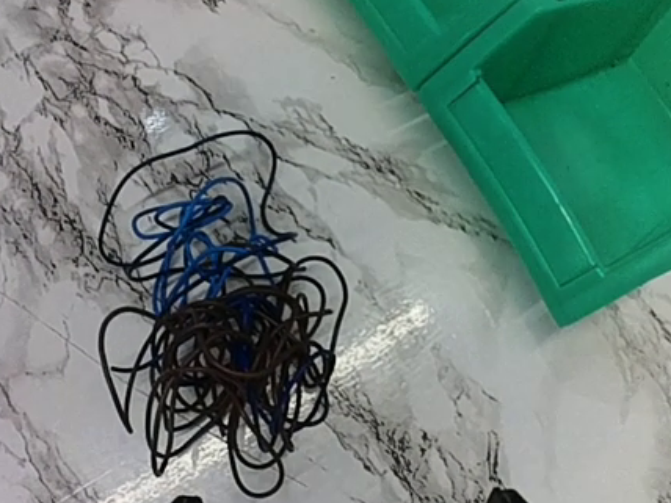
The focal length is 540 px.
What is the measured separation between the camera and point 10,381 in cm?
19.6

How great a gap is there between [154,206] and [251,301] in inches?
2.83

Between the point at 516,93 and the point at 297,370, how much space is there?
0.576 feet

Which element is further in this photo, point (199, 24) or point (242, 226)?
point (199, 24)

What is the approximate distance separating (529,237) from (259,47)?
0.542ft

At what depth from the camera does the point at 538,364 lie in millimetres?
225

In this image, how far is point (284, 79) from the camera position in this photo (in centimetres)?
26.1

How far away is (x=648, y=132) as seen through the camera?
27.6 centimetres

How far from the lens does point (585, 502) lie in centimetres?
20.4

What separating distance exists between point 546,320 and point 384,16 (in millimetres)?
159

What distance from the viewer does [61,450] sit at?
0.189 m

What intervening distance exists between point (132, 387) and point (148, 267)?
0.051 metres

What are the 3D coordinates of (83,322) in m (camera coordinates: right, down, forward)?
(-0.105, 0.029, 0.209)

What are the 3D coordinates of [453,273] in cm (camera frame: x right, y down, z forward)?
(5.2, 1.0, 23.5)

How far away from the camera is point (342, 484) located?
199mm

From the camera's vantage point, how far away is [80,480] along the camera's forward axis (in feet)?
0.612

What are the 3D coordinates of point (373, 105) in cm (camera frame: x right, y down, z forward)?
(1.9, -7.2, 26.1)

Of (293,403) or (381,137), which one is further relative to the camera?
(381,137)

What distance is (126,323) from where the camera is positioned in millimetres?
211

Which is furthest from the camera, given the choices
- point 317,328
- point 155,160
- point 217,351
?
point 155,160

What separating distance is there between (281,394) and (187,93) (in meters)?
0.153

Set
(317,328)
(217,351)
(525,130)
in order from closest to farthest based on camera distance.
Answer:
(217,351) < (317,328) < (525,130)

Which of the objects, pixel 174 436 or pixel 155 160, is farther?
pixel 155 160
